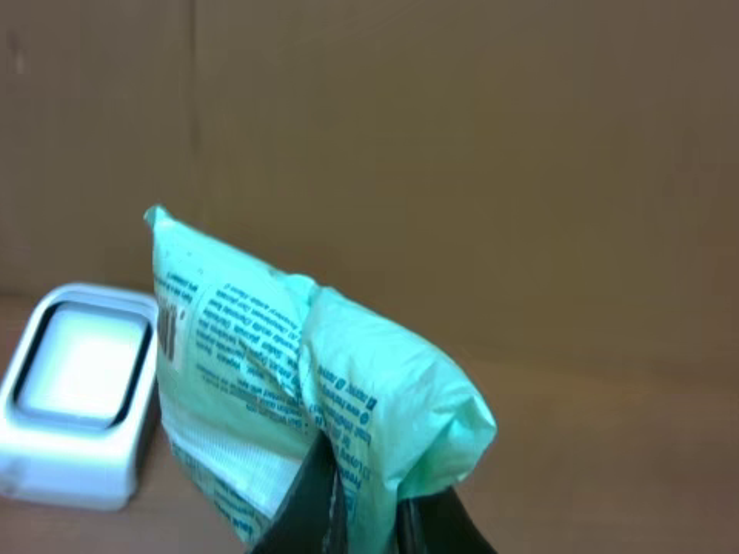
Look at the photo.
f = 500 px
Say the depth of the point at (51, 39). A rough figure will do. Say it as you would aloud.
Twenty-seven centimetres
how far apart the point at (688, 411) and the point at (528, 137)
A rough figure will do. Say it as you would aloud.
Thirty-six centimetres
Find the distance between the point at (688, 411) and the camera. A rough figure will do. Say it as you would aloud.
Fifty centimetres
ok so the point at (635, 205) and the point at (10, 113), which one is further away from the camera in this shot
The point at (635, 205)
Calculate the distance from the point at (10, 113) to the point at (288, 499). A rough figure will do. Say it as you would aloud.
Thirty-four centimetres
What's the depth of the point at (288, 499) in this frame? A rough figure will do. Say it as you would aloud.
Seven centimetres
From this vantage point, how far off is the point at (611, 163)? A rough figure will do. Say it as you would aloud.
Thirty-three centimetres
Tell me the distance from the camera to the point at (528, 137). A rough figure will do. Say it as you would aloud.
Thirty-two centimetres
